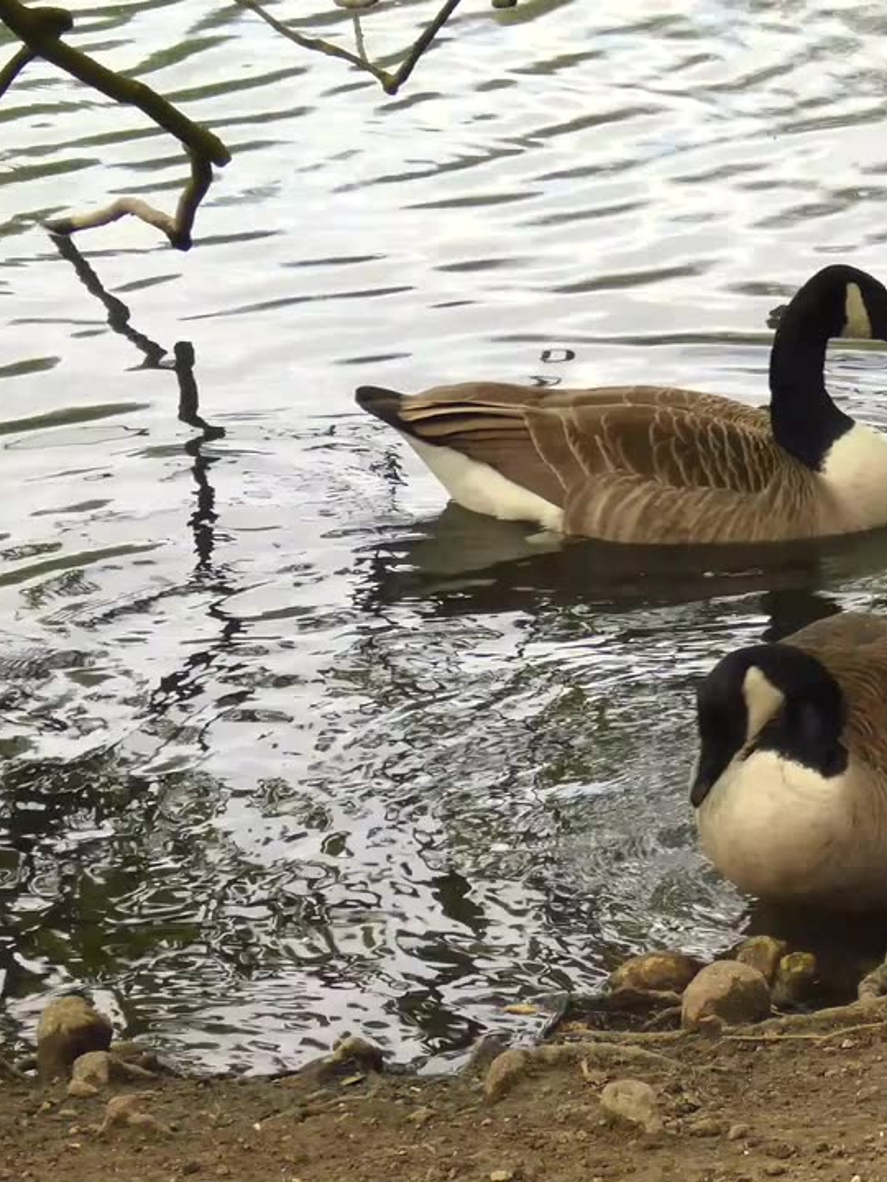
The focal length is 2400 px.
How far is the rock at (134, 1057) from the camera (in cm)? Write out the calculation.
Edge pixels: (110, 1045), (169, 1072)
Actual size: about 16.1 cm
Size in the image = sqrt((169 - 110)^2 + (1072 - 1045)^2) = 65 px
Distance = focal length * actual size / size in the image = 2400 * 16.1 / 65 = 594.5 cm
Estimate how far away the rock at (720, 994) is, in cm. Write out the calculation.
Edge pixels: (682, 994), (772, 994)
Actual size: about 22.0 cm
Size in the image = 772 - 682 = 90 px
Distance = focal length * actual size / size in the image = 2400 * 22.0 / 90 = 586.7 cm
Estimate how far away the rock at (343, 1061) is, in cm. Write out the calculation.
Edge pixels: (299, 1072), (385, 1054)
Actual size: about 21.6 cm
Size in the image = sqrt((385 - 299)^2 + (1072 - 1054)^2) = 88 px
Distance = focal length * actual size / size in the image = 2400 * 21.6 / 88 = 589.1 cm
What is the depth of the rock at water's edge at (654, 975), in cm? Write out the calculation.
Edge pixels: (614, 971), (697, 974)
Actual size: about 21.4 cm
Size in the image = sqrt((697 - 614)^2 + (974 - 971)^2) = 83 px
Distance = focal length * actual size / size in the image = 2400 * 21.4 / 83 = 618.8 cm
